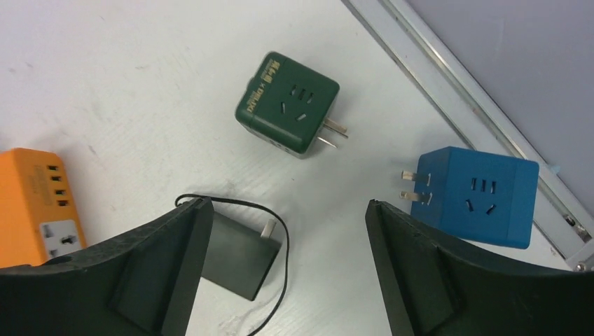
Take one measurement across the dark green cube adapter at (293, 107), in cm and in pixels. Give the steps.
Real size ≈ 8.1 cm
Edge pixels: (248, 84), (345, 134)
Size in pixels = √((345 - 248)² + (134 - 84)²) = 109 px
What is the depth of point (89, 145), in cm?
26.9
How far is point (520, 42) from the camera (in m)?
0.24
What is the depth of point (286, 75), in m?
0.21
